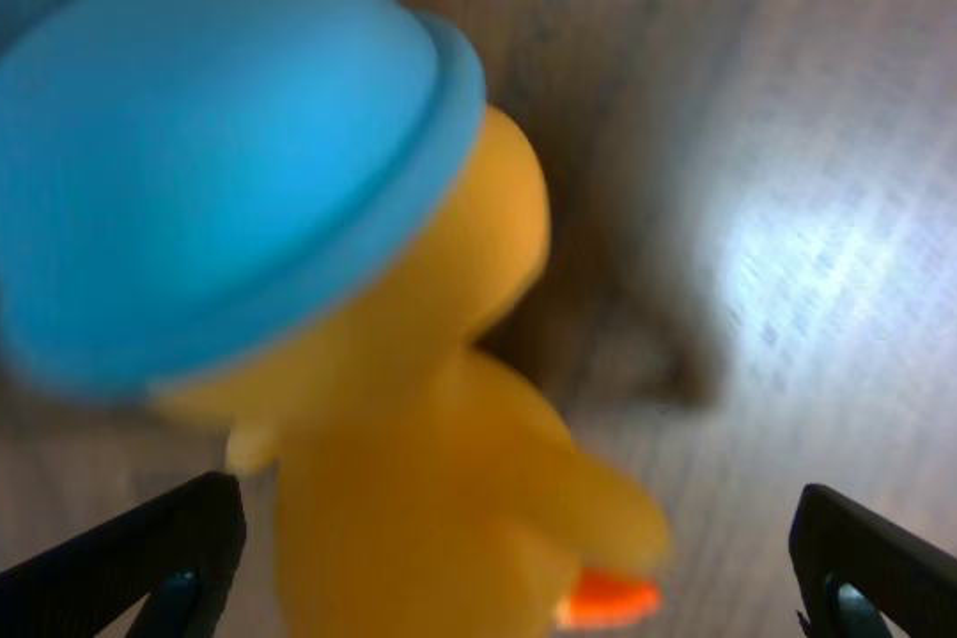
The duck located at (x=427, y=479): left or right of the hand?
That's left.
